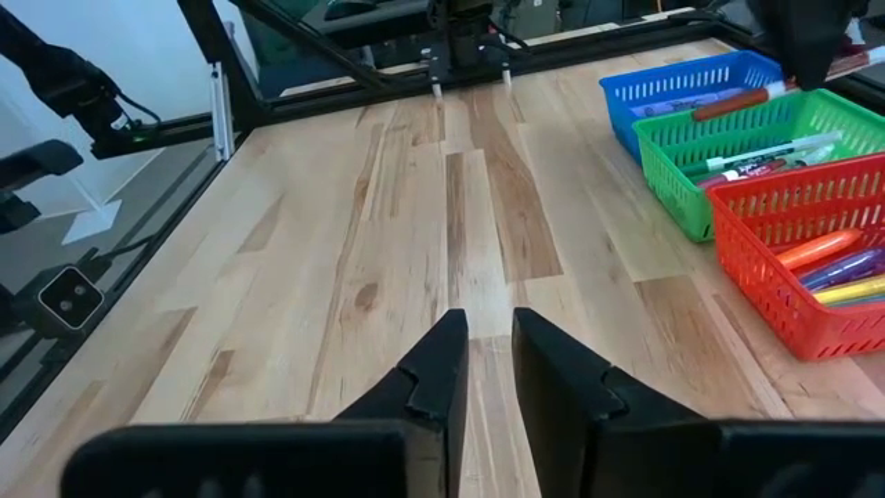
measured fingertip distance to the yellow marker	10.9 inches
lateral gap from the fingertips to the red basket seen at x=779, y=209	8.1 inches to the right
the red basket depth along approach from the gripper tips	7.5 inches
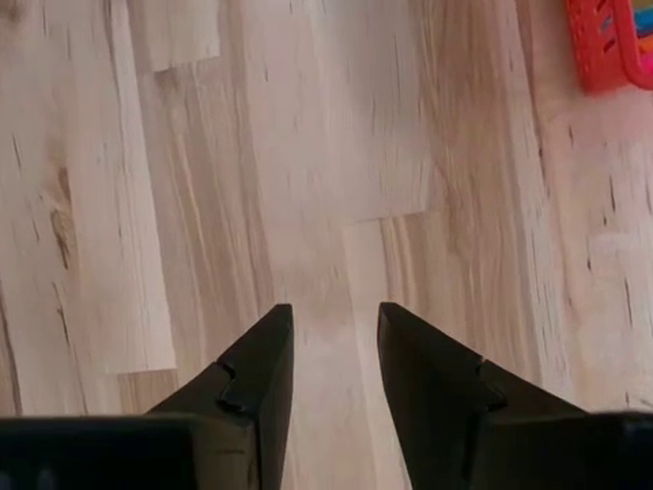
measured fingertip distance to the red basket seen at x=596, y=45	5.8 inches
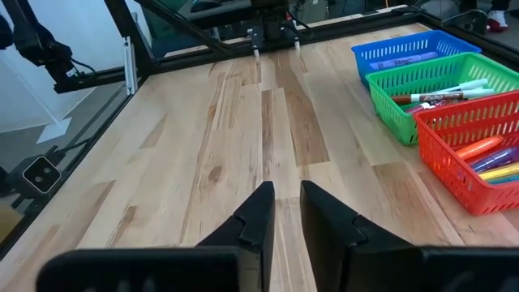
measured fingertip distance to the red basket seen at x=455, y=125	11.1 inches
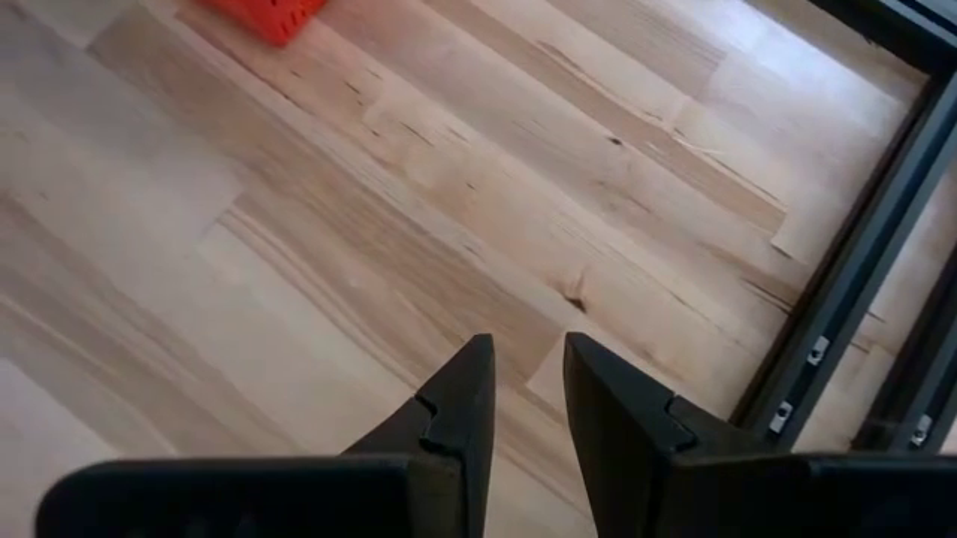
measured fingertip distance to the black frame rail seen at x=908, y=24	12.4 inches
